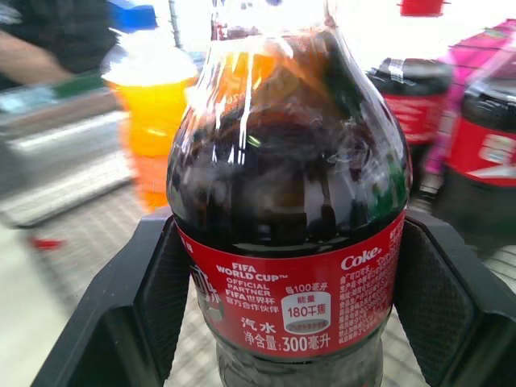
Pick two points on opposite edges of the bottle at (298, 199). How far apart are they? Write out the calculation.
Actual size ≈ 5.1 cm
Edges: (168, 199), (407, 199)
Apparent size = 407 − 168 = 239 px
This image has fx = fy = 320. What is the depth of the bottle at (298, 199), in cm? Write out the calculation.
Distance from the camera = focal length × actual size / apparent size = 320 × 5.1 / 239 = 6.8 cm
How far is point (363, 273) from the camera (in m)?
0.064
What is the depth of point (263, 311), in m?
0.065
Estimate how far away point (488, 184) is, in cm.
18.5
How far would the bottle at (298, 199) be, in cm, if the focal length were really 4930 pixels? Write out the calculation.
Distance from the camera = focal length × actual size / apparent size = 4930 × 5.1 / 239 = 105.2 cm
